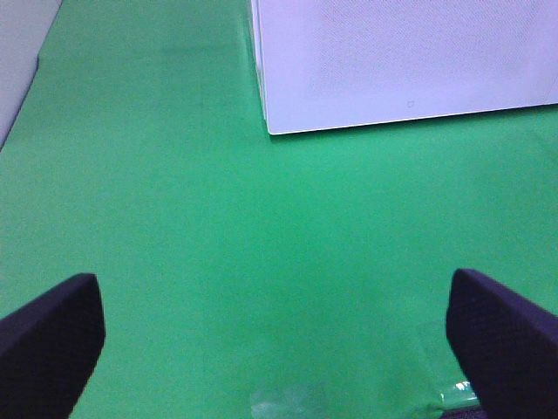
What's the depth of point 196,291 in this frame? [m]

The depth is 0.416 m.

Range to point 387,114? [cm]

Point 387,114 sits about 54.5 cm away.

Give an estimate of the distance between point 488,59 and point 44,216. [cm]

roughly 54.2 cm

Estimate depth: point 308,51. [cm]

46.4 cm or so.

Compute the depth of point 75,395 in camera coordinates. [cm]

Its depth is about 10.7 cm.

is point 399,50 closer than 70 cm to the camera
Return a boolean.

true

